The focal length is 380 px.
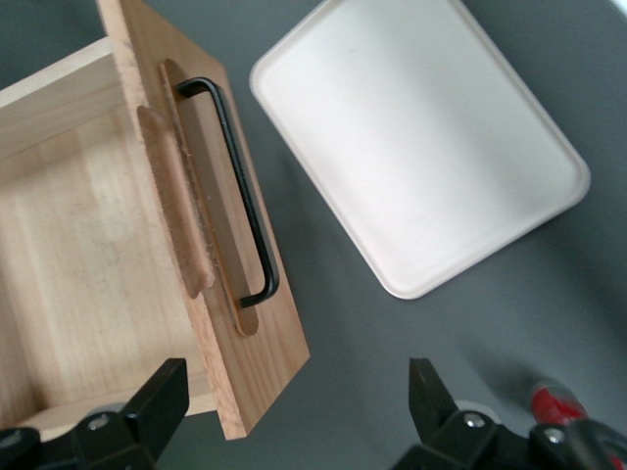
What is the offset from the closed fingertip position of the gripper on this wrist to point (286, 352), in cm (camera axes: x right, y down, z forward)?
(-1.7, 4.5, 16.2)

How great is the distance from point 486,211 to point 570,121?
13.6 cm

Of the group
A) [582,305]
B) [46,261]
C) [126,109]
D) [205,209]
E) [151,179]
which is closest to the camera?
[151,179]

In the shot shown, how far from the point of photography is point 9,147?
374 millimetres

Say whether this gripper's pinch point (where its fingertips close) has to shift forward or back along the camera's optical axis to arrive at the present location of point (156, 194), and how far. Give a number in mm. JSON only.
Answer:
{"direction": "forward", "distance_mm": 80}

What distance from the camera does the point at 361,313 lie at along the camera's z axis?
0.509 m

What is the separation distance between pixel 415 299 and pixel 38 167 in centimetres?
45.3

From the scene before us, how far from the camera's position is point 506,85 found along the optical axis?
44.4cm

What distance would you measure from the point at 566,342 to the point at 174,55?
508mm

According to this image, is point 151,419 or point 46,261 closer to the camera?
point 151,419

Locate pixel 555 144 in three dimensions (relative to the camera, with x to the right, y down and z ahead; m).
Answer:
(0.276, -0.106, 0.434)

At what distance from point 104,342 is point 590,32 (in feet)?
2.028

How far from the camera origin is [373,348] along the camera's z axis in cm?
50.7

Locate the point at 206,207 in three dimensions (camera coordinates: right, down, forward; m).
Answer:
(-0.077, -0.020, 0.260)

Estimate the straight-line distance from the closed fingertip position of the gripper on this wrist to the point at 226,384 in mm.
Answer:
95

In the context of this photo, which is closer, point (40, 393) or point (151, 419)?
point (151, 419)

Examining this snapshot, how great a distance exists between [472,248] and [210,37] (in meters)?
0.471

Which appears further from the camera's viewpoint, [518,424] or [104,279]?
[518,424]

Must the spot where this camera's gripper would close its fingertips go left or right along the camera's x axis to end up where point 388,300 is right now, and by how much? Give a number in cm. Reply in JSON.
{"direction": "right", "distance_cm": 10.3}

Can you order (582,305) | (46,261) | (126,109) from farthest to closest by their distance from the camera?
(582,305) > (46,261) > (126,109)

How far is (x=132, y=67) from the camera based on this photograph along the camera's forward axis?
0.238 meters

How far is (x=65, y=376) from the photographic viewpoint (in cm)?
38.9

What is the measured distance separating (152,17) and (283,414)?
1.674 ft

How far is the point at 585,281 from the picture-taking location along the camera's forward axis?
1.424 ft

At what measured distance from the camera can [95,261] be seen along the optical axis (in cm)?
37.2

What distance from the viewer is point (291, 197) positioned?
527 mm

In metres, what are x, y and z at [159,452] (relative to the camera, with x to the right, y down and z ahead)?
(-0.051, 0.070, 0.119)
